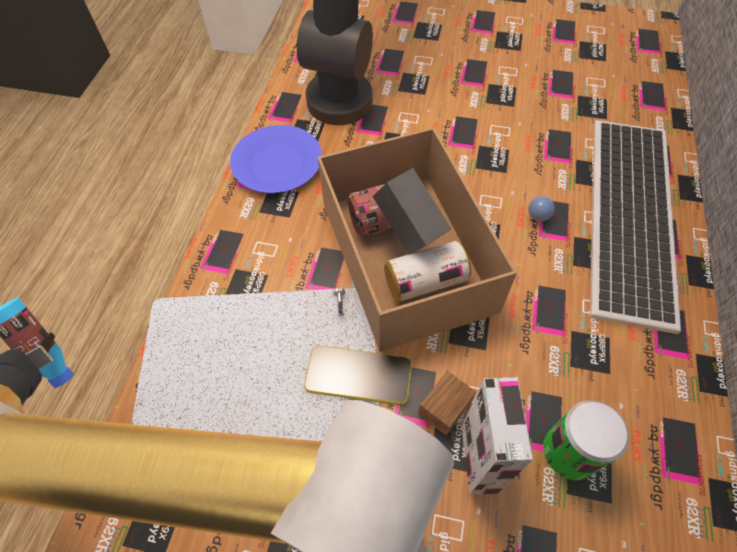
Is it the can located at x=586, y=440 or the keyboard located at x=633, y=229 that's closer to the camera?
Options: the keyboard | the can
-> the can
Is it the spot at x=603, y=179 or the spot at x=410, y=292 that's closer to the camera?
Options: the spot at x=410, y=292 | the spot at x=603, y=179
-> the spot at x=410, y=292
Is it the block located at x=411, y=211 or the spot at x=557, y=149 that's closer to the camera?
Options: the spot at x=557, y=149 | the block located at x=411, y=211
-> the block located at x=411, y=211
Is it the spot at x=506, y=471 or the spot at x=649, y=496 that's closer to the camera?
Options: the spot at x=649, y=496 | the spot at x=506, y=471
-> the spot at x=506, y=471
